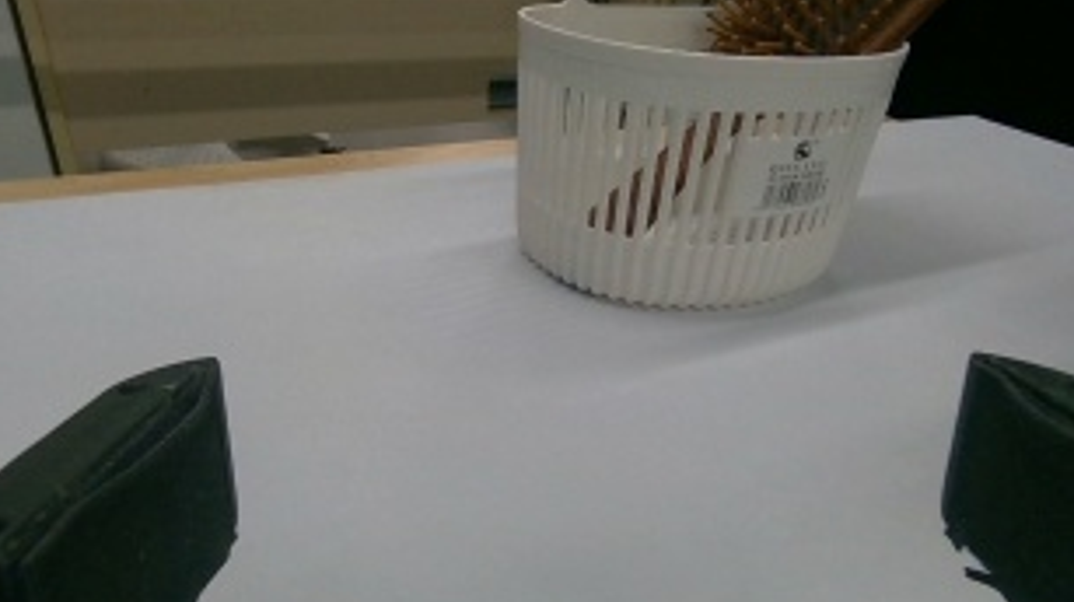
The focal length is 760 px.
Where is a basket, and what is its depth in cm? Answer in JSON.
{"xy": [711, 183], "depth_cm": 27.6}
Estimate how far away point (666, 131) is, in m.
0.27
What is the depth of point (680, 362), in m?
0.28
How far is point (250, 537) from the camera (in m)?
0.20
